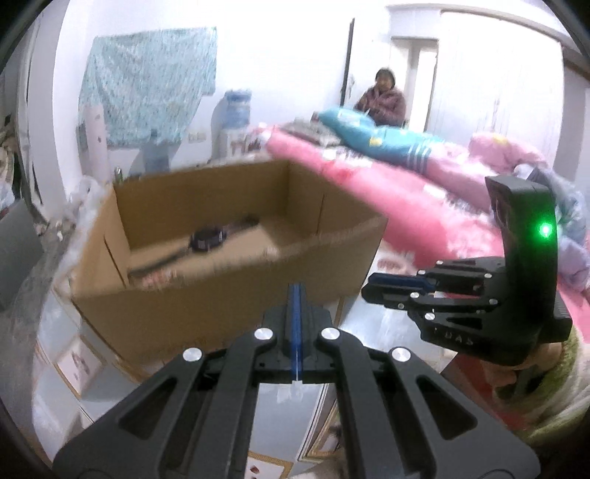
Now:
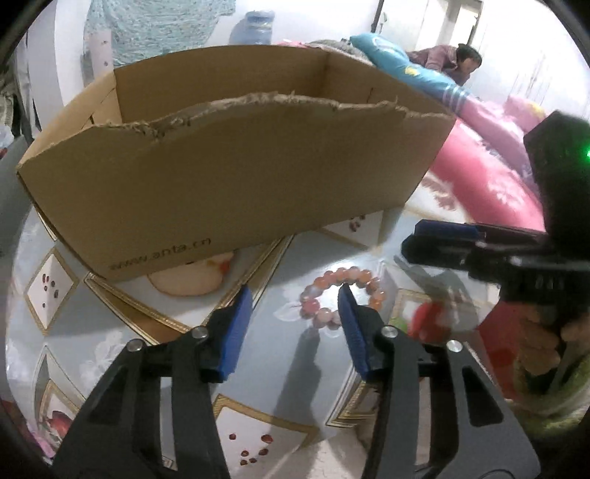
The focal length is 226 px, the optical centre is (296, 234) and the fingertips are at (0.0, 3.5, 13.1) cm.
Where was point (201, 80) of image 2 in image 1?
[189, 201]
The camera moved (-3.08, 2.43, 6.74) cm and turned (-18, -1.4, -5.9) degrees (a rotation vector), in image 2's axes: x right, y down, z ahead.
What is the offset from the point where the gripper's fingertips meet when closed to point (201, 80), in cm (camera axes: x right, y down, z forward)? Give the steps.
Match in image 1: (189, 201)
Lens distortion: too large to triangulate
Depth by eye ~ 20.2 cm
Right of the camera ~ -11.0 cm
Down from the camera ~ -17.9 cm
From the fingertips = (right, down, depth) - fingertips = (-11.0, -17.9, 20.2) - (0.0, 3.5, 13.1) = (-11.0, -21.4, 7.1) cm
Would the fingertips close on that exact spot? no
